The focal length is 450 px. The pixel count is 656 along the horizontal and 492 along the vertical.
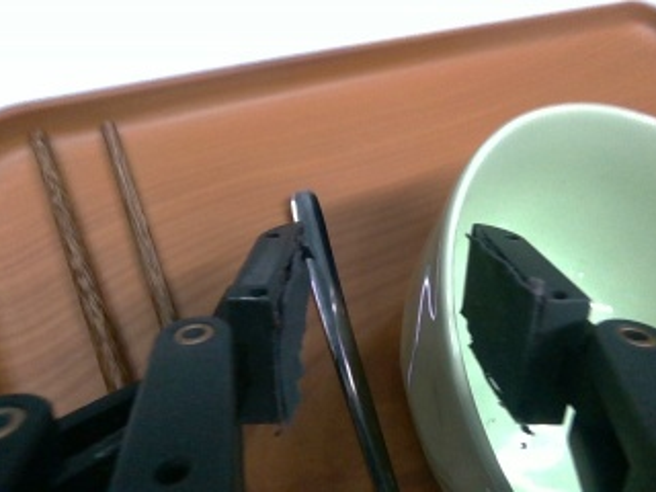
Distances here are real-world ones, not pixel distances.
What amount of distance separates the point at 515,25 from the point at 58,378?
244mm

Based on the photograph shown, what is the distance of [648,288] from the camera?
0.157m

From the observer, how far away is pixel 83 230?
0.440 feet

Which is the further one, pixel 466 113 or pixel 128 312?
pixel 466 113

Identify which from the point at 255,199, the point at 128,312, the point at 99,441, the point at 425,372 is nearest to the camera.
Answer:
the point at 99,441

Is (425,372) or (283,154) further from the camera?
(283,154)

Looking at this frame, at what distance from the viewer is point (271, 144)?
163 millimetres

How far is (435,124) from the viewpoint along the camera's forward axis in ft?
0.615

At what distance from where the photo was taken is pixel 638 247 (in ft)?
0.511

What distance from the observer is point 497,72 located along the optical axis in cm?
21.2

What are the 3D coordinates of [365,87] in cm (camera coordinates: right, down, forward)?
(1.6, -6.7, 18.7)

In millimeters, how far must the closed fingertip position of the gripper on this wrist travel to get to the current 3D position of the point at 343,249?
41

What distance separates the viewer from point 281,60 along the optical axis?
0.170 meters

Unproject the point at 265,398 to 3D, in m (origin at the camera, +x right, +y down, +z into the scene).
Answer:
(-0.011, 0.027, 0.079)

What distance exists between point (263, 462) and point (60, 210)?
9.2cm

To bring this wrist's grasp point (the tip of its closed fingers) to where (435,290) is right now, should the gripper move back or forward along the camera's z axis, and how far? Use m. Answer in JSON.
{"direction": "back", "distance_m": 0.028}

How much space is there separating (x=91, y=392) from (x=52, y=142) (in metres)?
0.079

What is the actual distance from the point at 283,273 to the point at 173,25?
147 millimetres

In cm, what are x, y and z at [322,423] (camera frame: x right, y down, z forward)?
(-0.1, 5.0, 12.5)

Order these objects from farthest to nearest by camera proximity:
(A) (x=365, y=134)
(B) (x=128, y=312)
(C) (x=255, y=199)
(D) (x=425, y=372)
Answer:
1. (A) (x=365, y=134)
2. (C) (x=255, y=199)
3. (B) (x=128, y=312)
4. (D) (x=425, y=372)

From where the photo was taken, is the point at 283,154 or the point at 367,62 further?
the point at 367,62

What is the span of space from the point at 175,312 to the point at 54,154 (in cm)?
6.4

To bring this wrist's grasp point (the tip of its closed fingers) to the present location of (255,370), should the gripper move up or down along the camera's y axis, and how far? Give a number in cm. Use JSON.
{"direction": "down", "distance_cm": 1.9}

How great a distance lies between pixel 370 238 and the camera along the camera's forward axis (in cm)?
15.5

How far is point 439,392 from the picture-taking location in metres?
0.081

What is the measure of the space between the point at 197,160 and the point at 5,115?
0.180ft

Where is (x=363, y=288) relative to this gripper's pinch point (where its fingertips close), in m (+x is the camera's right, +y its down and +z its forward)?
(-0.003, 0.012, 0.035)
